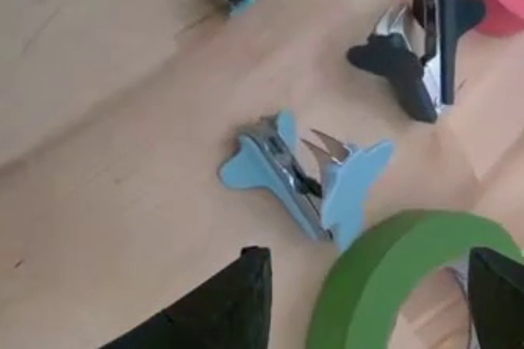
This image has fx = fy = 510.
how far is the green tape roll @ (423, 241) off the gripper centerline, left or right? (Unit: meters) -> right 0.027
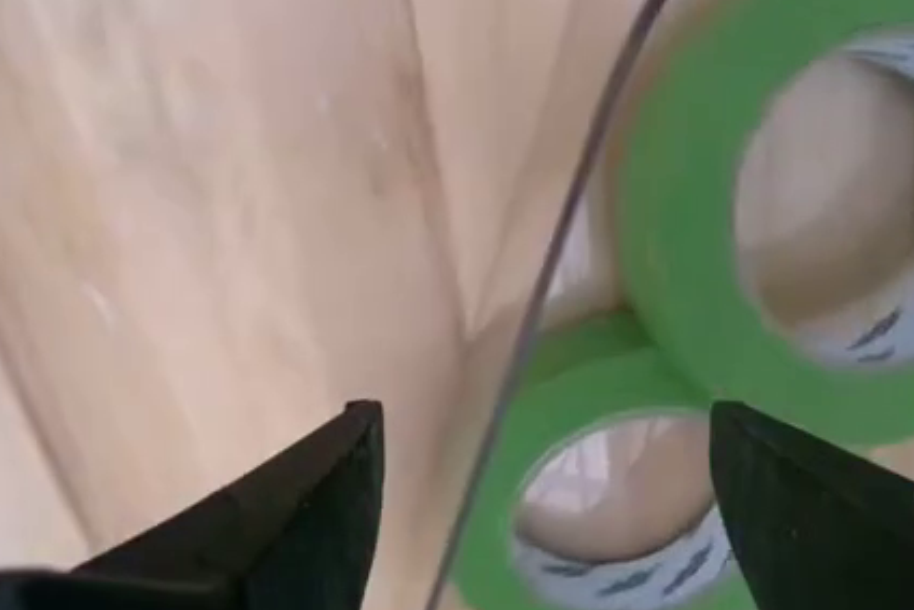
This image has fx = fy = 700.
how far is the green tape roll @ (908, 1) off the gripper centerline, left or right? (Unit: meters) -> right 0.083
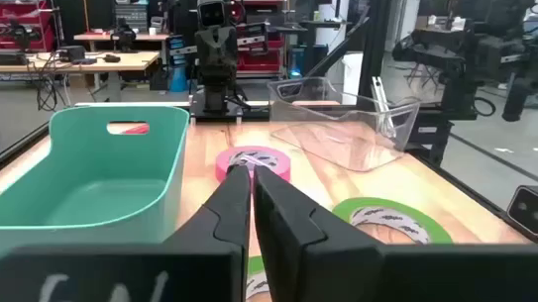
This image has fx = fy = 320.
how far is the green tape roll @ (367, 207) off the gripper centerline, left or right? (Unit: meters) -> right 0.164
